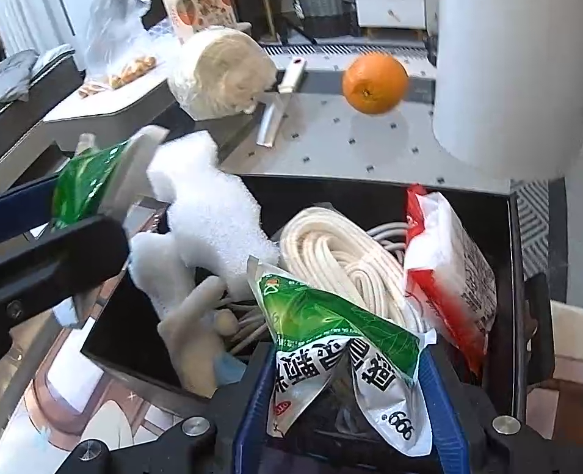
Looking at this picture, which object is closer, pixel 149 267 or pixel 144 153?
pixel 144 153

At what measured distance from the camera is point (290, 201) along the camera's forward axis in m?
0.190

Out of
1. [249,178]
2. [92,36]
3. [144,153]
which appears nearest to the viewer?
[144,153]

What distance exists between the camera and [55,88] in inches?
56.94

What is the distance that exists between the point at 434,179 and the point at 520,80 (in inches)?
4.17

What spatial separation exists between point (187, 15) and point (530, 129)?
41.04 inches

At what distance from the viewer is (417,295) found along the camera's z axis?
13.4 cm

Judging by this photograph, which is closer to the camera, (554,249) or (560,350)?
(560,350)

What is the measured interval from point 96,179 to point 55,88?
1.882 m

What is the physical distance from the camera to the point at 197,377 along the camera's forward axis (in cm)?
14.5

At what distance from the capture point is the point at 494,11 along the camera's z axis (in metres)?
0.188

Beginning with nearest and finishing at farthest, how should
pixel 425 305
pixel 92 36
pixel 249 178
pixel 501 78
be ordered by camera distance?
pixel 425 305, pixel 249 178, pixel 501 78, pixel 92 36

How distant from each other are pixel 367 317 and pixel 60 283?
0.094 m

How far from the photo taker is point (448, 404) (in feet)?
0.256

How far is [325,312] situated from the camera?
0.116m

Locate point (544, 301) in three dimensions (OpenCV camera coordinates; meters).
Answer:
(0.101, 0.025, 0.125)

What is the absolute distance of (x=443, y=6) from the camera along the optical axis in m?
0.232

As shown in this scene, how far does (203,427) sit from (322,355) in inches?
1.62

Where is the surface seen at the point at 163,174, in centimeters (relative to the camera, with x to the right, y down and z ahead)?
(-6.4, -3.1, 17.9)

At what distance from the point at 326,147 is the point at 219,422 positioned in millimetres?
289

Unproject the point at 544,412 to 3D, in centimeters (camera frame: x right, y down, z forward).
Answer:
(12.5, 8.8, 14.1)

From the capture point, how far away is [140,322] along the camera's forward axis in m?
0.177
